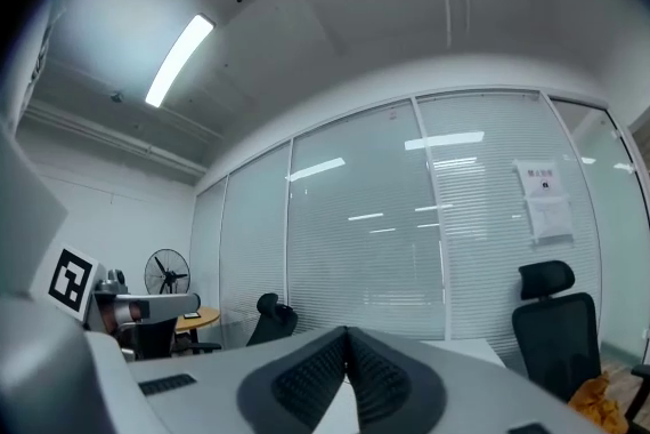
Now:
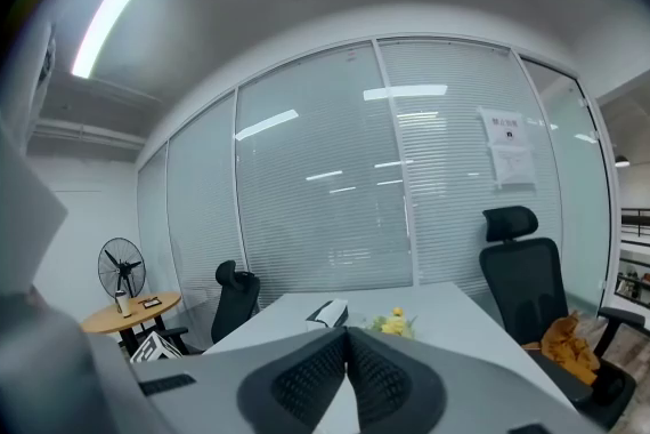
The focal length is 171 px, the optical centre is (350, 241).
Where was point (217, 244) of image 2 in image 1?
[261, 273]
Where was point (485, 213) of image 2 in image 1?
[520, 269]
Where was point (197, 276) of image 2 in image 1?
[239, 299]
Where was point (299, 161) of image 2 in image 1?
[344, 208]
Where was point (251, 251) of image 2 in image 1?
[292, 284]
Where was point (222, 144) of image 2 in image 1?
[277, 184]
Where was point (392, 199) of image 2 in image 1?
[429, 245]
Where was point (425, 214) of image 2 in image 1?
[461, 265]
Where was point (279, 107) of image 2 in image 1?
[329, 156]
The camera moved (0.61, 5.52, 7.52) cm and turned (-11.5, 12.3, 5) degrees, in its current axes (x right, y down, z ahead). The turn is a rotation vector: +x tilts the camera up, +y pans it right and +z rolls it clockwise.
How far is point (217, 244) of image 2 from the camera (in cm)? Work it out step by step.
Match in image 1: (261, 273)
Lens distortion: too large to triangulate
Depth by eye ≈ 113.4 cm
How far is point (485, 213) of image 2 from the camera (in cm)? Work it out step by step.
Match in image 1: (520, 269)
Lens distortion: too large to triangulate
Depth by eye ≈ 73.7 cm
